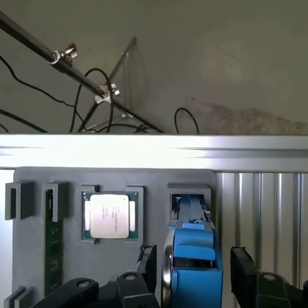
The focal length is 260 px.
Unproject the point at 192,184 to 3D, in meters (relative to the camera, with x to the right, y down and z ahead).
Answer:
(0.037, 0.029, 0.247)

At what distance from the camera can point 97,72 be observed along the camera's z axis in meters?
1.146

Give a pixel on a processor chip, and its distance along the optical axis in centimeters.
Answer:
[110, 216], 24.7 centimeters

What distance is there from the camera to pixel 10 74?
1203mm

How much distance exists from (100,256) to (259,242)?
0.161m

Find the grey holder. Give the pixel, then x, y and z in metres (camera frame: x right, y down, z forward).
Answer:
(35, 180), at (-0.119, 0.027, 0.270)

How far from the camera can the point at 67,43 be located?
3.849ft

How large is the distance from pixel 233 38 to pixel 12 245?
3.686 feet

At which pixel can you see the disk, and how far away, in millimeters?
[192,281], 103 millimeters

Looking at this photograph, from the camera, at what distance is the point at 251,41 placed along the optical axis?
1.085m

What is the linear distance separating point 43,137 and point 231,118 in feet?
3.046

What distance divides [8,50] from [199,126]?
3.042 ft

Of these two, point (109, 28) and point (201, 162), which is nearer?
point (201, 162)

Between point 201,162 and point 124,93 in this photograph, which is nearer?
point 201,162

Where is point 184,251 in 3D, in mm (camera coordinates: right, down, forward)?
(12, 38, 99)

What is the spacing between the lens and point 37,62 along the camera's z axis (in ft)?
3.897

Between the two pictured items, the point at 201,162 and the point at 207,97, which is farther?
the point at 207,97

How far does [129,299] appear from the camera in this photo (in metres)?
0.080

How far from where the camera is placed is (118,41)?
1.145 metres

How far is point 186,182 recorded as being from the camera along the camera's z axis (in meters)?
0.252
